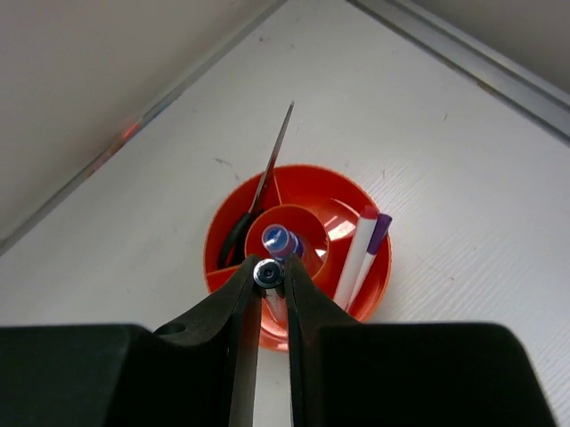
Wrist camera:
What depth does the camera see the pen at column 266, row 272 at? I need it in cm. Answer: Looks like 12.4 cm.
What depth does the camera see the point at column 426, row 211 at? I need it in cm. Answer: Looks like 35.7 cm.
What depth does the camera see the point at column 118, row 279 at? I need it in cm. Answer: Looks like 40.9 cm.
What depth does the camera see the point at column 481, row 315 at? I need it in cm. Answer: Looks like 31.9 cm.
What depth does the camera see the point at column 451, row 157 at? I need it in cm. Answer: Looks like 36.8 cm.
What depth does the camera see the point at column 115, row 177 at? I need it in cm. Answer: Looks like 45.3 cm.
